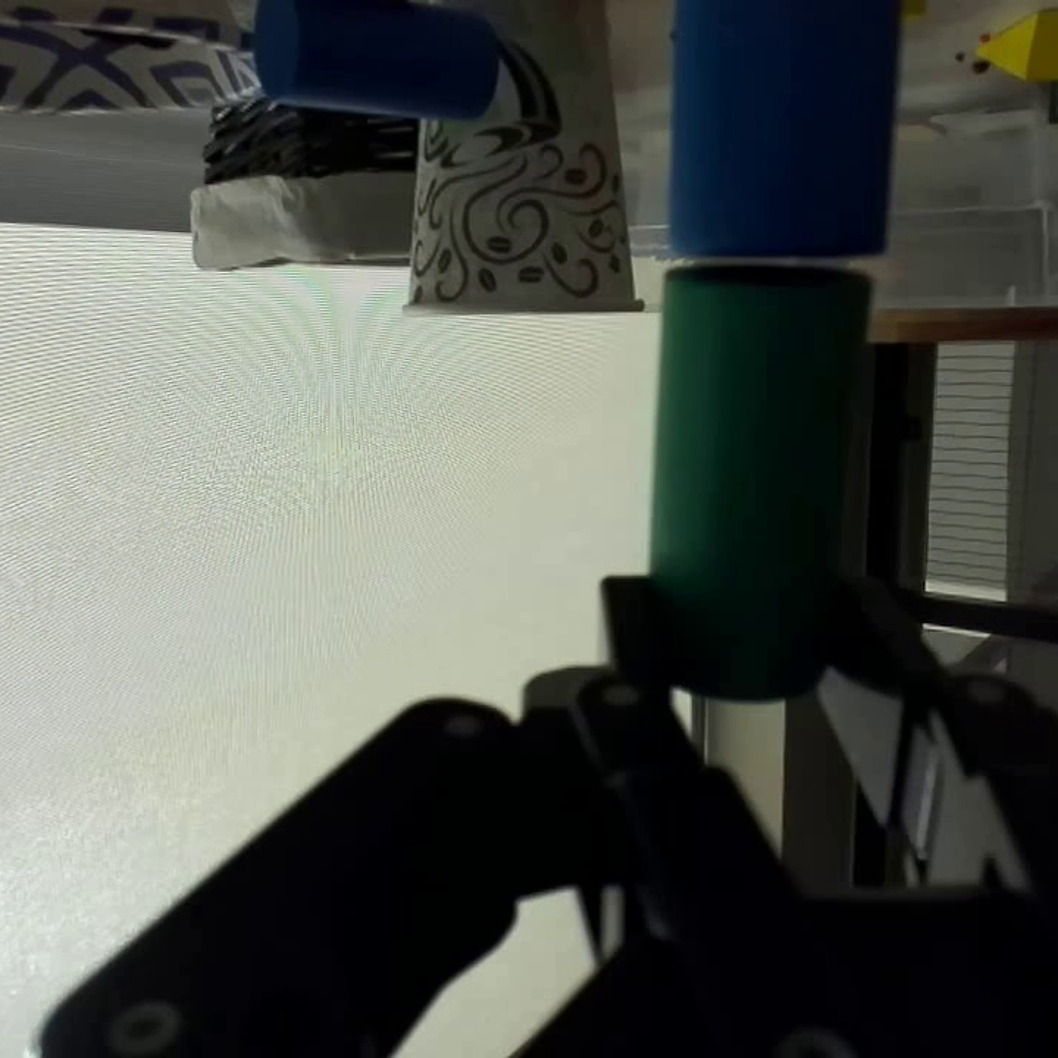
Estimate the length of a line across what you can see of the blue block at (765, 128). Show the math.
True size: about 2.8 cm
Edges: (671, 127), (893, 130)
Size in the image = sqrt((893 - 671)^2 + (130 - 127)^2) = 222 px
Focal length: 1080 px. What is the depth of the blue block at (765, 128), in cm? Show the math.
Depth = focal length * true size / size in the image = 1080 * 2.8 / 222 = 13.6 cm
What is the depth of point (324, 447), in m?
0.81
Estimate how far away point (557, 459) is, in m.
1.02
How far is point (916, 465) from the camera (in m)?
1.40
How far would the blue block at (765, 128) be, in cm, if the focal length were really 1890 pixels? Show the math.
Depth = focal length * true size / size in the image = 1890 * 2.8 / 222 = 23.8 cm
